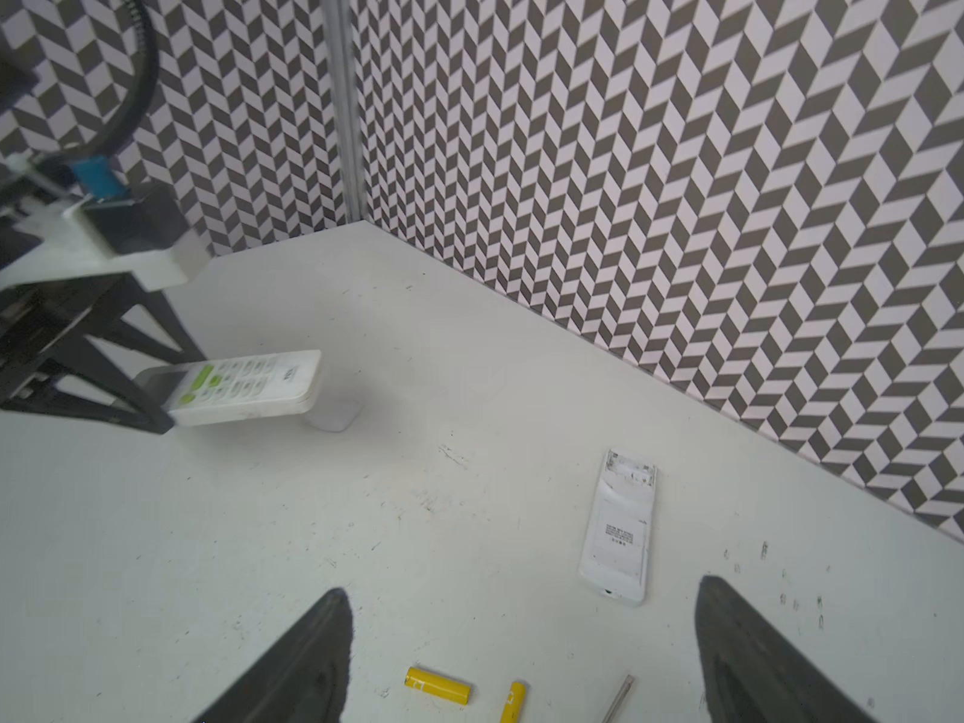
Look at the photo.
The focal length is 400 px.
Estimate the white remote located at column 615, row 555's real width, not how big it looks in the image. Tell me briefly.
I'd estimate 53 mm.
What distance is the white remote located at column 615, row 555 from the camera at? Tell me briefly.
Around 337 mm.
